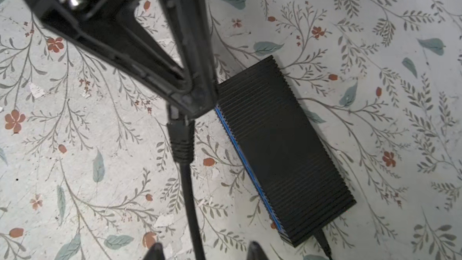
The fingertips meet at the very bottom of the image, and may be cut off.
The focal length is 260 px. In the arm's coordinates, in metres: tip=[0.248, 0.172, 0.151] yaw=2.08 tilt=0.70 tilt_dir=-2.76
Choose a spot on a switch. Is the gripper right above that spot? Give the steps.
Switch: at (285, 145)
Spot straight below the gripper: (186, 205)
Gap right in the picture: about 0.082 m
Gap up in the picture: about 0.047 m
Picture right, in the arm's axes = (cos(yaw), sin(yaw)) = (cos(2.08), sin(2.08)) = (-0.487, 0.873)
Picture up, in the arm's axes = (-sin(yaw), cos(yaw)) = (-0.873, -0.487)
Move = gap right * picture right + gap up * picture up = 0.082 * (-0.487, 0.873) + 0.047 * (-0.873, -0.487) = (-0.081, 0.049) m
Target = tip + move = (0.248, 0.172) + (-0.081, 0.049) = (0.167, 0.221) m
Distance to move = sqrt((-0.081)^2 + 0.049^2) = 0.095 m
Lined up (within 0.02 m)? 0.095 >= 0.02, so no
